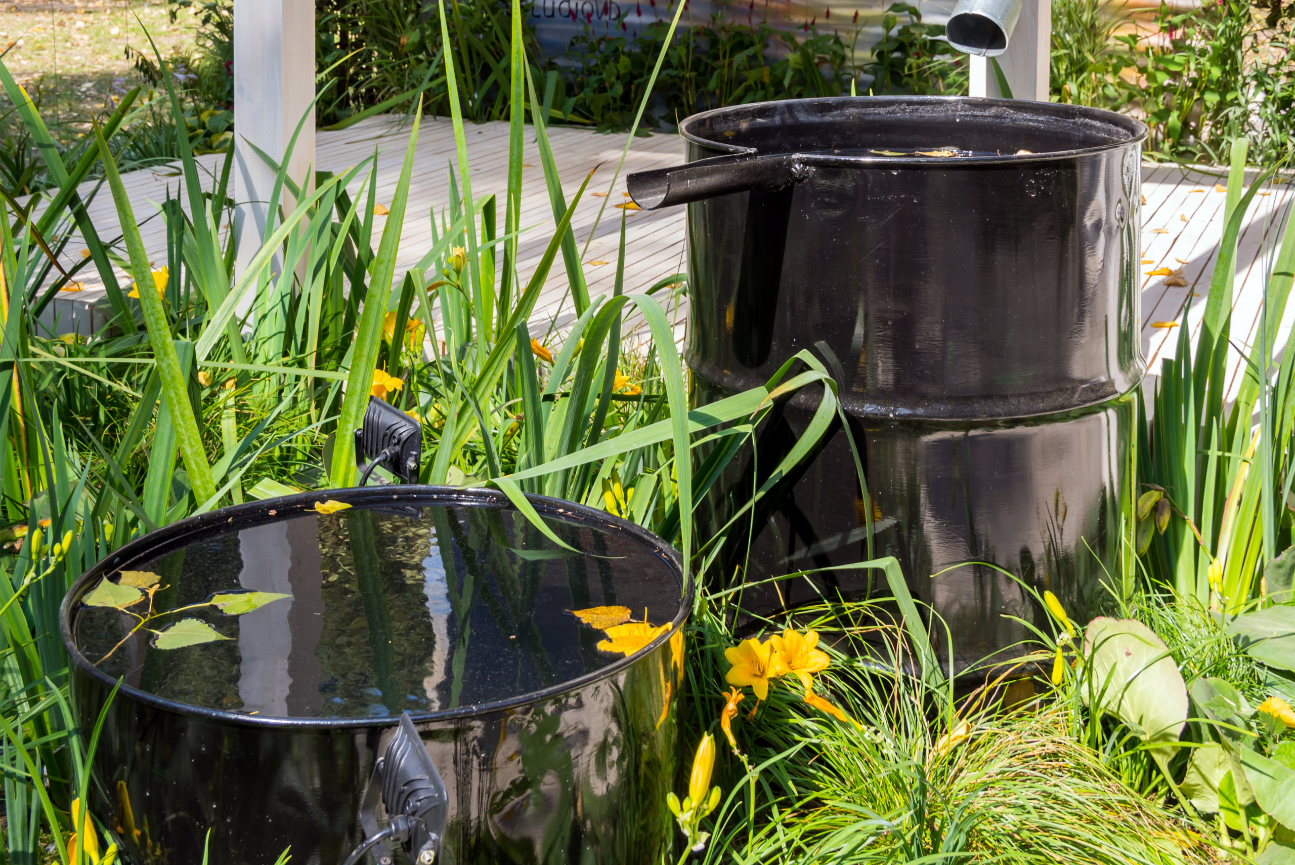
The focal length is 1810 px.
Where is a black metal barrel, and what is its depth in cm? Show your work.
Pixel: (923, 342)
Endpoints: (842, 101), (1025, 637)
Apparent size = √((1025 − 842)² + (637 − 101)²) = 566 px
Real size ≈ 65.9 cm
Depth = focal length × real size / apparent size = 1810 × 65.9 / 566 = 210.7 cm
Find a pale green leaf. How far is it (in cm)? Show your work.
Pixel: (245, 601)
Endpoints: (213, 602), (292, 596)
Apparent size = √((292 − 213)² + (602 − 596)²) = 79 px
Real size ≈ 7.6 cm
Depth = focal length × real size / apparent size = 1810 × 7.6 / 79 = 174.1 cm
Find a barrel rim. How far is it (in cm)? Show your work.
Pixel: (369, 500)
Endpoints: (58, 614), (690, 578)
Apparent size = √((690 − 58)² + (614 − 578)²) = 633 px
Real size ≈ 64.8 cm
Depth = focal length × real size / apparent size = 1810 × 64.8 / 633 = 185.3 cm
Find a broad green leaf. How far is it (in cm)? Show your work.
Pixel: (1137, 681)
Endpoints: (1098, 617), (1176, 749)
Apparent size = √((1176 − 1098)² + (749 − 617)²) = 153 px
Real size ≈ 17.5 cm
Depth = focal length × real size / apparent size = 1810 × 17.5 / 153 = 207.0 cm
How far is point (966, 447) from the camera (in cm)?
208.9
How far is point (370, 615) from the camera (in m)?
1.731
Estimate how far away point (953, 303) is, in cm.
205.0
